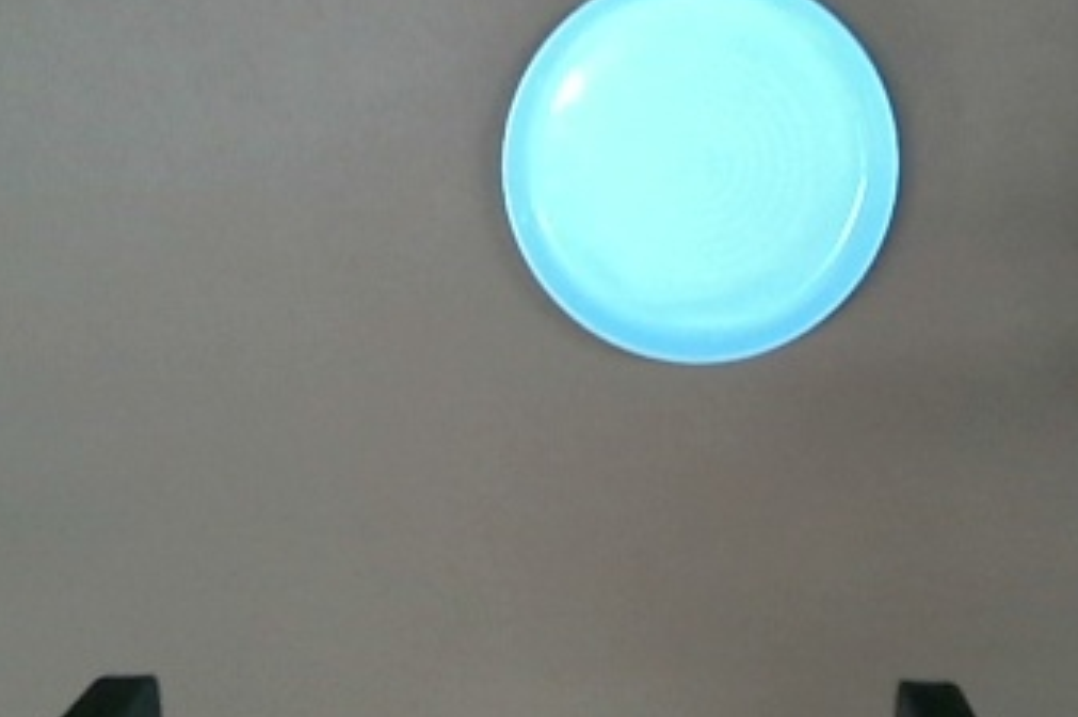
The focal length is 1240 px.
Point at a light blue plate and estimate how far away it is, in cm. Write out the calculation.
Position in the image: (698, 142)
Edges: (561, 305), (839, 27)
Span in the image = √((839 − 561)² + (305 − 27)²) = 393 px
Real span ≈ 18.6 cm
Distance from the camera = focal length × real span / span in the image = 1240 × 18.6 / 393 = 58.7 cm
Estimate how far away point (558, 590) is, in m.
0.637
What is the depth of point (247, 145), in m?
0.616
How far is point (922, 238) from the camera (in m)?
0.600
